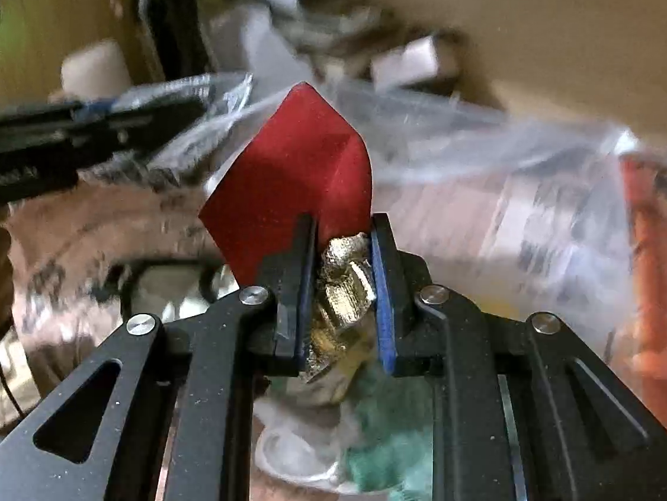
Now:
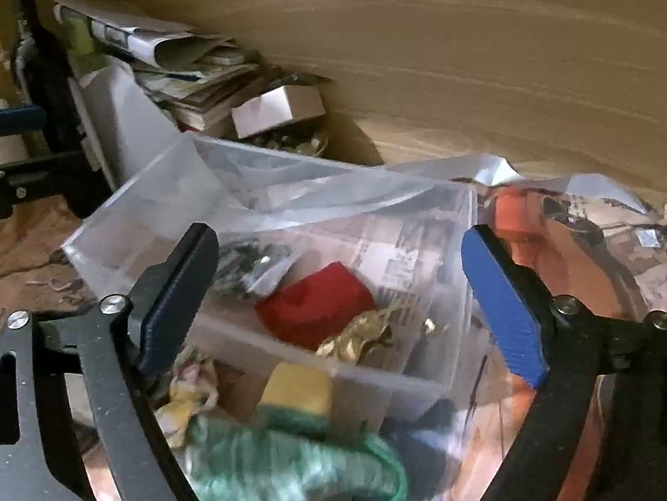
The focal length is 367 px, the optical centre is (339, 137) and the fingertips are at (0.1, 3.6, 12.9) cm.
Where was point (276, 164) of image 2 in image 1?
[418, 115]
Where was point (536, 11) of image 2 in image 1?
out of view
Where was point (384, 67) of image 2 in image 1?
[522, 29]
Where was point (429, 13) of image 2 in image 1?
out of view
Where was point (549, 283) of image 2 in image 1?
[663, 254]
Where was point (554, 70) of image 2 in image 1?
out of view
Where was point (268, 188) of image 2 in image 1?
[408, 140]
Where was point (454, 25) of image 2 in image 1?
out of view
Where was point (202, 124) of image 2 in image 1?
[342, 72]
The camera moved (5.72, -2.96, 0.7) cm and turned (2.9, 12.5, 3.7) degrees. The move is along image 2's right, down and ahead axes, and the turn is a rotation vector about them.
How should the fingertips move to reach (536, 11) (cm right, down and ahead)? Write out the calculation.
In image 1: out of view, so can't triangulate
Depth by eye ≈ 26.8 cm
Right of the camera ≈ 16.9 cm
Down from the camera ≈ -10.7 cm
Offset = (right, down, depth) − fingertips = (16.9, -10.7, 26.8) − (0.1, 3.6, 12.9) = (16.8, -14.3, 13.9) cm
If I closed now, would that point be between the fingertips? no
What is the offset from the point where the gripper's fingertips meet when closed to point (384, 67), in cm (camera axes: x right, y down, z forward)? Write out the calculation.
In image 1: (522, 29)
Lens distortion: too large to triangulate
Depth by eye ≈ 35.8 cm
Right of the camera = (x − centre x) × depth ÷ focal length = (384 − 339) × 35.8 ÷ 367 = 4.4 cm
Down from the camera = (y − centre y) × depth ÷ focal length = (67 − 137) × 35.8 ÷ 367 = -6.8 cm
Offset = (right, down, depth) − fingertips = (4.4, -6.8, 35.8) − (0.1, 3.6, 12.9) = (4.3, -10.4, 22.9) cm
If I closed now, would that point be between the fingertips? no
